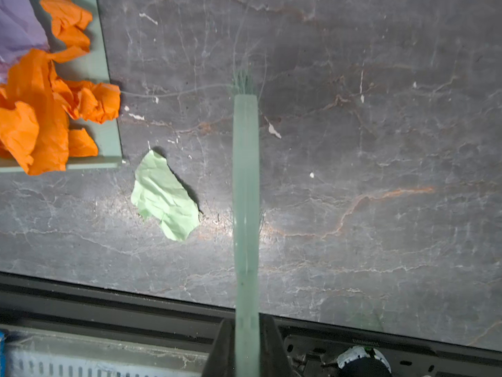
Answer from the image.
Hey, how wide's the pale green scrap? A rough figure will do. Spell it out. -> Six centimetres.
